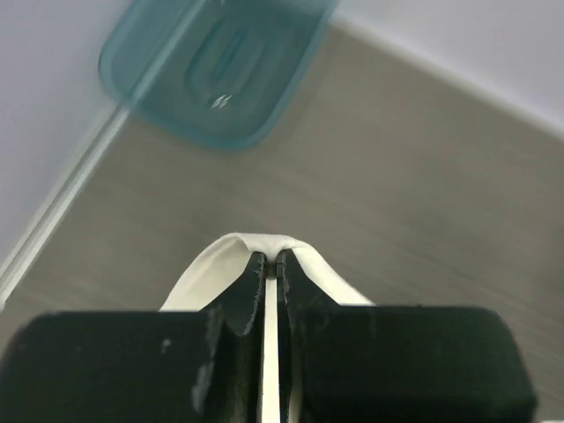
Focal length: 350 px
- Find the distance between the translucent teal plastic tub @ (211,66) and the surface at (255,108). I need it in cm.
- roughly 10.1 centimetres
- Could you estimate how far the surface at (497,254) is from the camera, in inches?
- roughly 21.3 inches
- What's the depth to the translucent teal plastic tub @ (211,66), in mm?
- roughly 553 millimetres
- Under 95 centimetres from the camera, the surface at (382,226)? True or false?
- true
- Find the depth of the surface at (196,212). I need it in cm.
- roughly 49.6 centimetres
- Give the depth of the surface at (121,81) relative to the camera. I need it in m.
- roughly 0.477 metres
